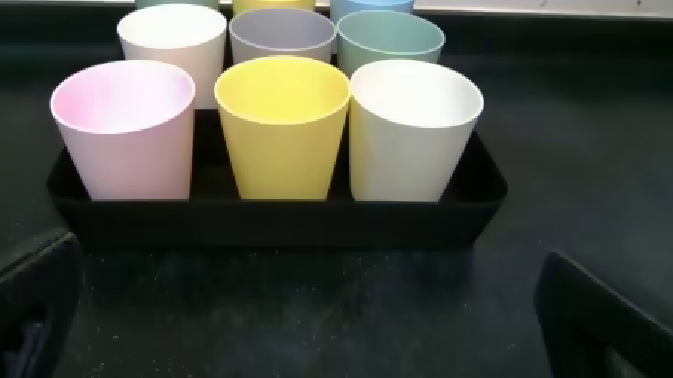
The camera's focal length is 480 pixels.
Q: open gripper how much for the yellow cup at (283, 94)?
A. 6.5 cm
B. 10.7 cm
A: A.
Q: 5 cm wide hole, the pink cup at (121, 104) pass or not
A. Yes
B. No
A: B.
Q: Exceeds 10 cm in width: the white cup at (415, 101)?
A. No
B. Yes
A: A.
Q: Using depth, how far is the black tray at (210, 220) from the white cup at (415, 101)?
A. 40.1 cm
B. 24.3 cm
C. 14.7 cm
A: C.
